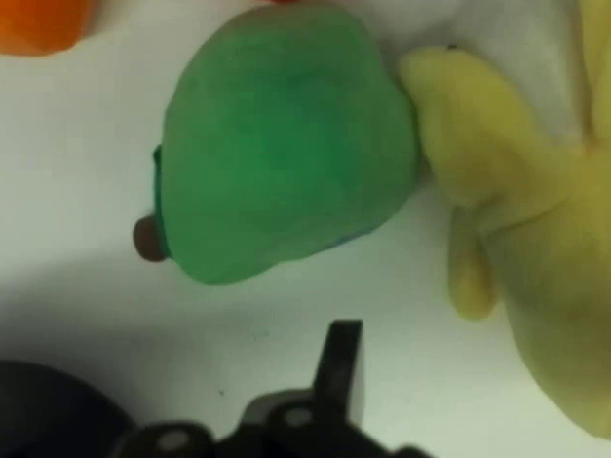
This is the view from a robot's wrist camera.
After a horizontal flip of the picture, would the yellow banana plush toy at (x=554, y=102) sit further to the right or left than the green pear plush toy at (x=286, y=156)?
Left.

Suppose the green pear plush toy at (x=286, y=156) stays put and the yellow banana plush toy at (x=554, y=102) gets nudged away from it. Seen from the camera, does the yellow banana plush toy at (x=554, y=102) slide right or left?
Right.

